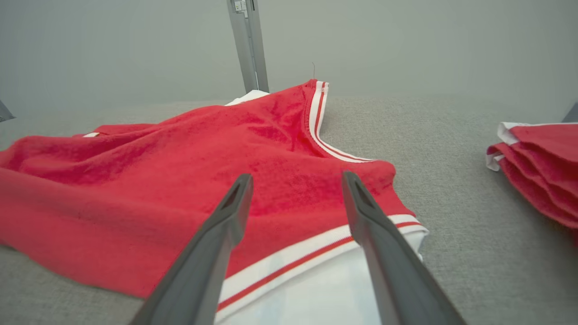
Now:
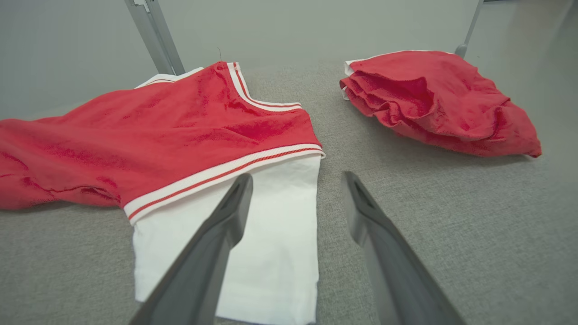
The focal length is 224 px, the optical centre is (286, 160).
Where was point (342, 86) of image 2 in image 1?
[493, 154]
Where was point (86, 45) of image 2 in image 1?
[183, 43]
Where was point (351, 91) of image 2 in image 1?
[512, 167]
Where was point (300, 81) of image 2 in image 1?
[419, 126]
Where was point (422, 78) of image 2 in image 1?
out of view
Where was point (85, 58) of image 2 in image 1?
[179, 55]
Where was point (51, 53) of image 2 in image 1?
[151, 46]
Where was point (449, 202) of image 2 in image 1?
out of view
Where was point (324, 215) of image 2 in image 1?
out of view
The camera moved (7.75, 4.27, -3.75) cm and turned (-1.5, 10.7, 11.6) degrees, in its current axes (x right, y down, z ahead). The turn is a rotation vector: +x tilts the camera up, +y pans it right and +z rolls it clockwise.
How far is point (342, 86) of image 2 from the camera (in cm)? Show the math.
Match in image 1: (493, 154)
Lens distortion: too large to triangulate
Depth ≈ 26.9 cm
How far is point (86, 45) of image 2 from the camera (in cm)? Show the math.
Match in image 1: (183, 43)
Lens distortion: too large to triangulate
Depth ≈ 57.9 cm
